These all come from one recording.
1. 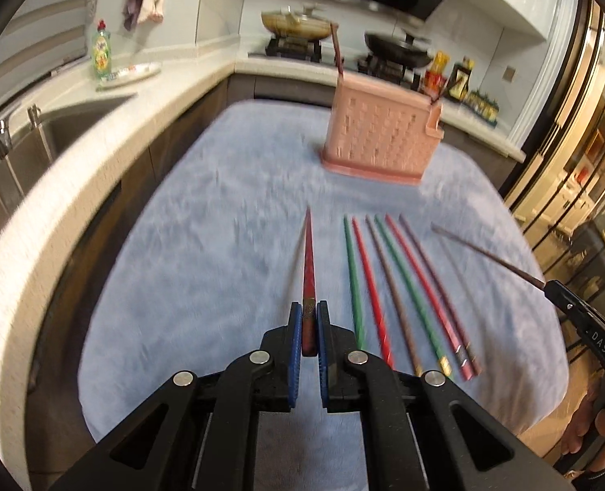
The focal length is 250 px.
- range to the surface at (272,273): 10.0 inches
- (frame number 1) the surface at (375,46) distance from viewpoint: 30.0 inches
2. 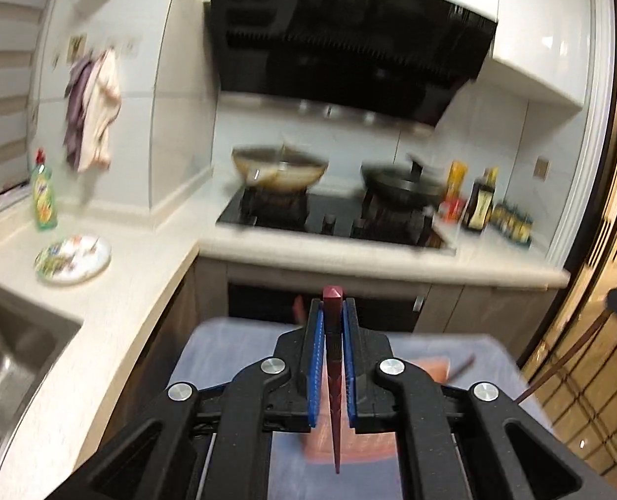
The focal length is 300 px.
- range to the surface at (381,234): 38.4 inches
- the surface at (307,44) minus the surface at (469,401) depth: 30.9 inches
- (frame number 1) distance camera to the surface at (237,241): 10.7 inches
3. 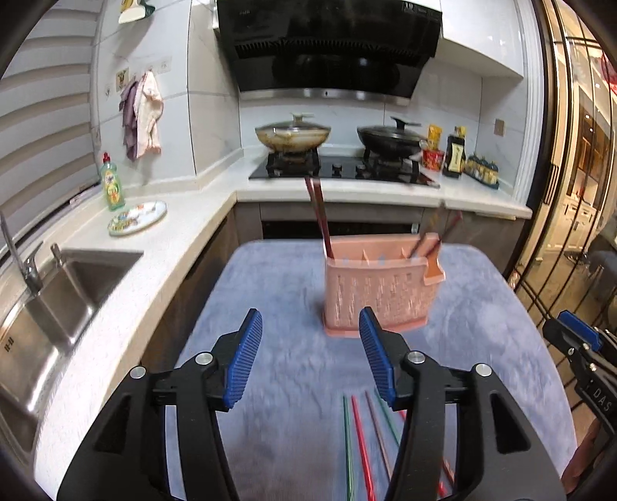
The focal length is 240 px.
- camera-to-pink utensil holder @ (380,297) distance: 12.7 inches
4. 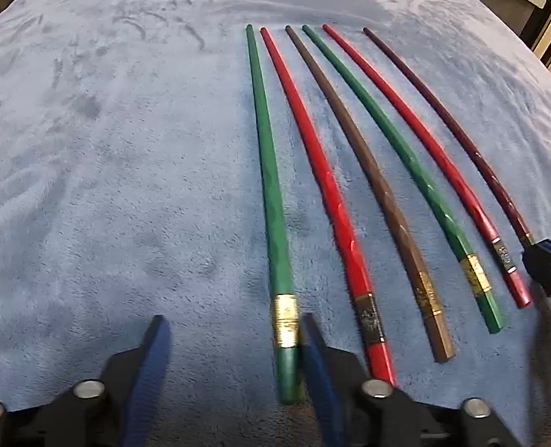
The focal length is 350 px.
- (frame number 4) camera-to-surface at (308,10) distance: 10.3 inches
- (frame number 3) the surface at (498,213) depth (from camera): 30.4 inches
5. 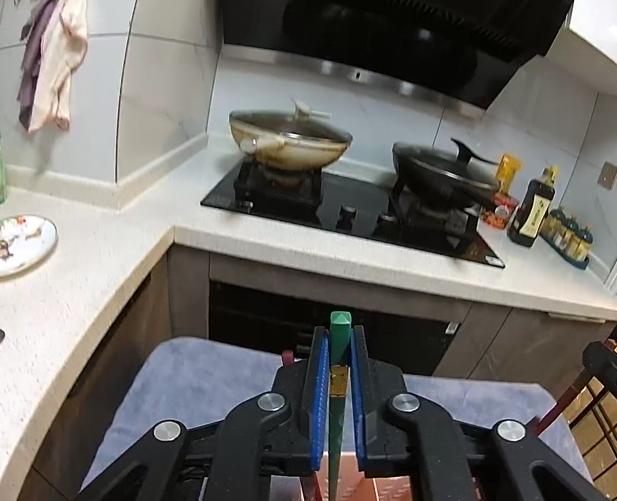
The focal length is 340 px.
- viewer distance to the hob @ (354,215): 31.1 inches
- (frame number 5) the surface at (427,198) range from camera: 33.7 inches
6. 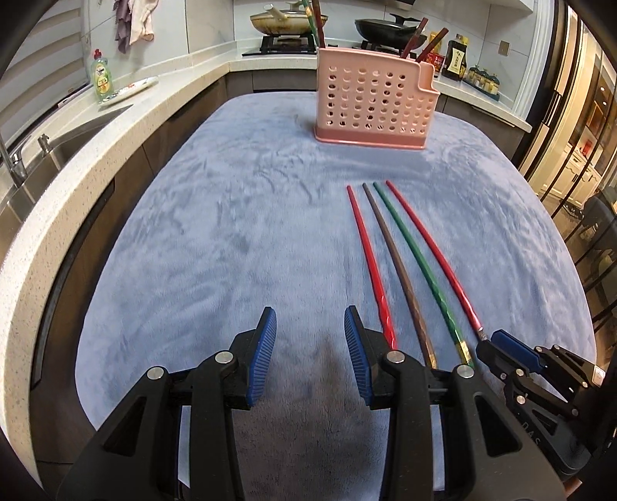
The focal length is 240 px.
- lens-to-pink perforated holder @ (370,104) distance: 10.9 inches
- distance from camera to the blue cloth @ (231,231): 8.8 inches
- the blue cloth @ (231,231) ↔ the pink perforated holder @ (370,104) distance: 9.9 inches
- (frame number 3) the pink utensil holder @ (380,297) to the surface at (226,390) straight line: 11.3 inches
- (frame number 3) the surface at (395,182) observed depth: 33.4 inches
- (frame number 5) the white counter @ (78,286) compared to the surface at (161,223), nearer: The white counter @ (78,286)
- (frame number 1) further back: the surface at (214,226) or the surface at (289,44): The surface at (289,44)
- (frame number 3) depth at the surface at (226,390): 2.5 inches
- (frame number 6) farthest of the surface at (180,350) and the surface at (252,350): The surface at (180,350)
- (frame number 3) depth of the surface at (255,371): 12.3 inches
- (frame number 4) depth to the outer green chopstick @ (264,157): 6.5 inches
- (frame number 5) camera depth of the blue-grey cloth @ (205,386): 16.7 inches
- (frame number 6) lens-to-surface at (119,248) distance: 8.1 inches
